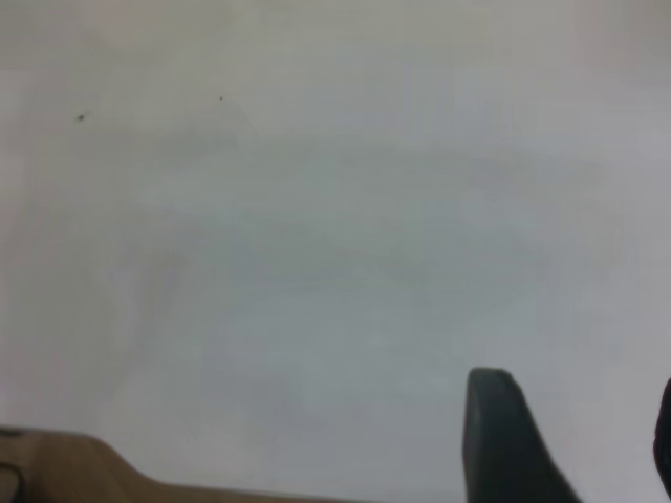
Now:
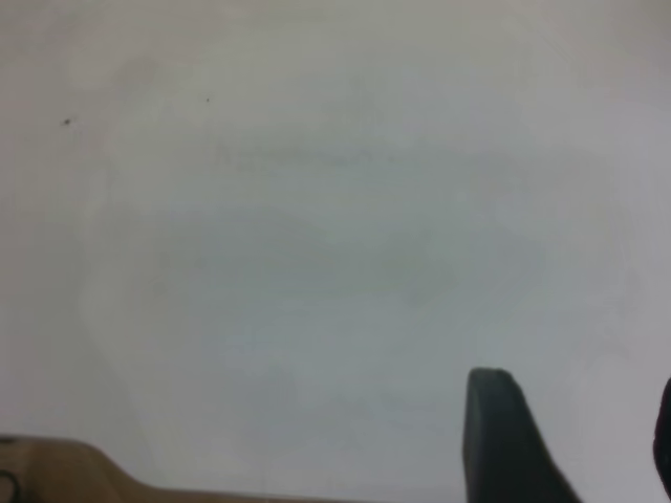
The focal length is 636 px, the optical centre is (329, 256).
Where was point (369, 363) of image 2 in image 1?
[377, 363]
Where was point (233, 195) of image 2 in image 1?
[243, 192]
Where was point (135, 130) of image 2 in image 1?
[147, 126]
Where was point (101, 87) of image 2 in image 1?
[113, 82]
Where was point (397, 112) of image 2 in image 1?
[409, 112]
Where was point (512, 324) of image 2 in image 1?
[521, 327]
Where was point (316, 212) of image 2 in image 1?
[325, 211]
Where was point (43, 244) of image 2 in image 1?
[53, 238]
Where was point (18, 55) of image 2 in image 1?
[31, 48]
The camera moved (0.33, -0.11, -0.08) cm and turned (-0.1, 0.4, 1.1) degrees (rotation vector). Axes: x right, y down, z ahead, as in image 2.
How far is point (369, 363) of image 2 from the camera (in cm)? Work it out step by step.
In image 1: (377, 363)
Lens distortion: small
Corrected for the turn = (377, 363) rotated by (0.1, -0.4, -1.1) degrees = (375, 361)
Shift in x = 375 - 369 = 6 px, too small to triangulate
Estimated depth ~ 43.0 cm
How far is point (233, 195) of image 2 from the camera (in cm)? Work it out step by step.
In image 1: (243, 192)
Lens distortion: small
Corrected for the turn = (243, 192) rotated by (0.1, -0.4, -1.1) degrees = (237, 193)
Shift in x = 237 - 233 = 4 px, too small to triangulate
Estimated depth ~ 48.5 cm
